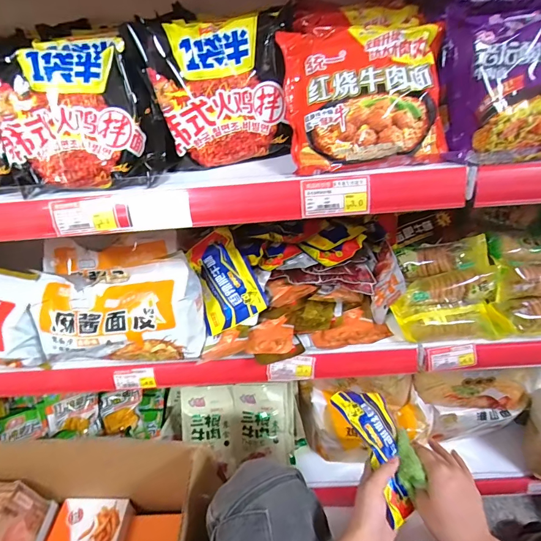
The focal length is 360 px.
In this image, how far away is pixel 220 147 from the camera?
40.8cm

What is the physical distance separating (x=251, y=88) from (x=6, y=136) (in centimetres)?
26.5

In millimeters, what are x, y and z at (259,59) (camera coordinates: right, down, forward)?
(-11, -226, 383)

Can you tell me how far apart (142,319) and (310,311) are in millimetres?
259

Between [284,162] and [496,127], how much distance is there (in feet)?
0.71

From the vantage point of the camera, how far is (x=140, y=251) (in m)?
0.61

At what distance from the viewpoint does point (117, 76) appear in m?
0.37

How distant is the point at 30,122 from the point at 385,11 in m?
0.42

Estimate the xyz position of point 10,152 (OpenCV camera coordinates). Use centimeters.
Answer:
(-27.7, -12.5, 38.1)

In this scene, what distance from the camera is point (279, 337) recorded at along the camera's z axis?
1.803 ft

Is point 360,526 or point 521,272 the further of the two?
point 521,272

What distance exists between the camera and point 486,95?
0.35m

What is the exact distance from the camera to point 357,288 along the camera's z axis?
23.54 inches

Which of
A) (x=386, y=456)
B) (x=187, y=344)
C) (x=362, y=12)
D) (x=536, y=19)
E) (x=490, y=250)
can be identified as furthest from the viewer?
(x=490, y=250)

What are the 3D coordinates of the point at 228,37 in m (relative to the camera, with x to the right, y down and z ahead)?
(-0.043, -0.241, 0.371)

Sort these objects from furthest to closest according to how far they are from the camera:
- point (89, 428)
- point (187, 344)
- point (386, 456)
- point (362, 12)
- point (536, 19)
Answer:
point (89, 428), point (187, 344), point (386, 456), point (362, 12), point (536, 19)

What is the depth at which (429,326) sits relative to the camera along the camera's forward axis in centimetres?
54.3

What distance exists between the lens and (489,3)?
381 mm

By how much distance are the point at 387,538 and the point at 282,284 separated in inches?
14.52

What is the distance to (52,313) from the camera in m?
0.52

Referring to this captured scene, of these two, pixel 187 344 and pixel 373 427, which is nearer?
pixel 373 427

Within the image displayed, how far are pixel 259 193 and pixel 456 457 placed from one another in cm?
43.5

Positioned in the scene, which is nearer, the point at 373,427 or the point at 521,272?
the point at 373,427
